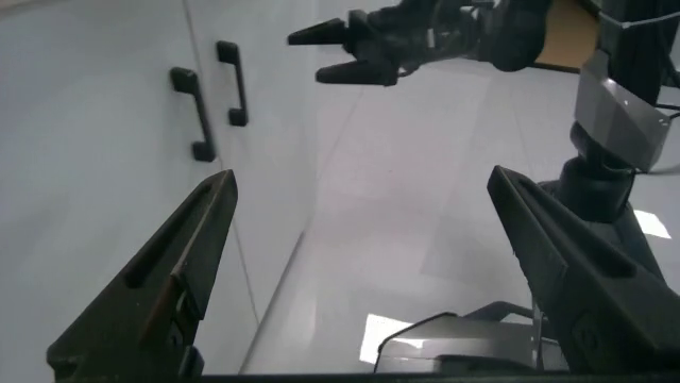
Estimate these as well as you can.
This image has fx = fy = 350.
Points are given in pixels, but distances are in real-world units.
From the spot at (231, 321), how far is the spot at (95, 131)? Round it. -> 42 cm
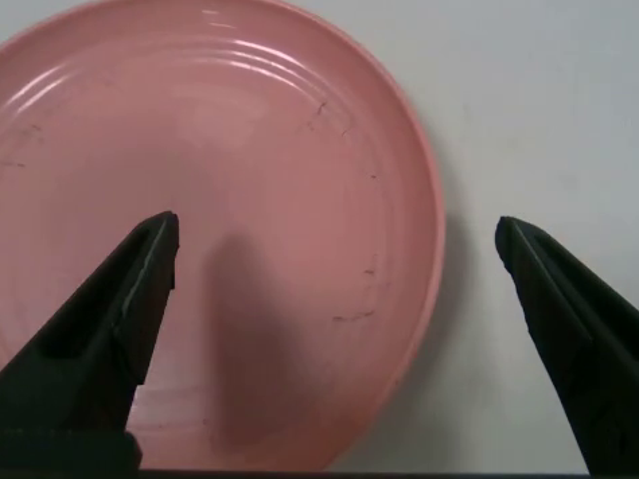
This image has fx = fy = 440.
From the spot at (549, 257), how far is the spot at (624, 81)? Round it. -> 16 cm
